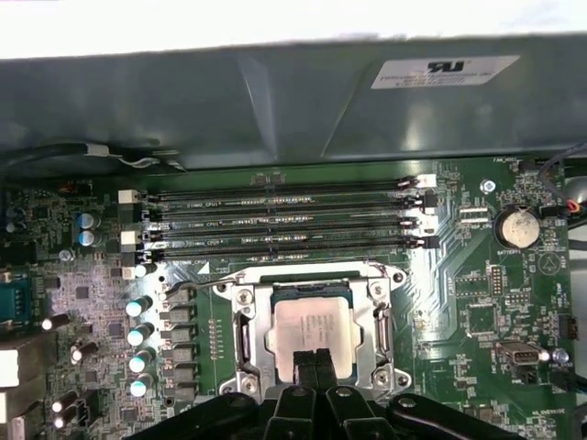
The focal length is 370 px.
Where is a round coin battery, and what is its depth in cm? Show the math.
Position in the image: (516, 227)
Endpoints: (494, 223), (539, 230)
Span in pixels = √((539 − 494)² + (230 − 223)²) = 46 px
Real span ≈ 2.3 cm
Distance = focal length × real span ÷ span in pixels = 370 × 2.3 ÷ 46 = 18.5 cm
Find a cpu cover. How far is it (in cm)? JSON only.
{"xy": [378, 315], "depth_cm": 19.0}
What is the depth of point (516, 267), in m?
0.197
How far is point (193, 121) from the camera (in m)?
0.116
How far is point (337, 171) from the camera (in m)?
0.193
